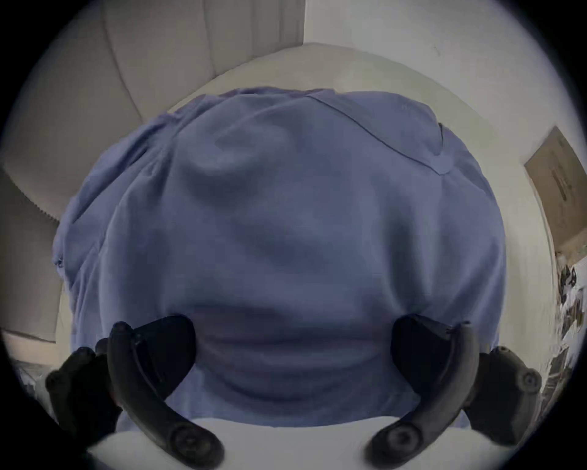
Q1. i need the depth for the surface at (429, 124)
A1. Roughly 132mm.

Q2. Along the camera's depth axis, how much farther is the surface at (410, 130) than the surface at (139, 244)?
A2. About 35mm.

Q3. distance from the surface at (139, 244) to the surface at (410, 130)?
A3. approx 268mm

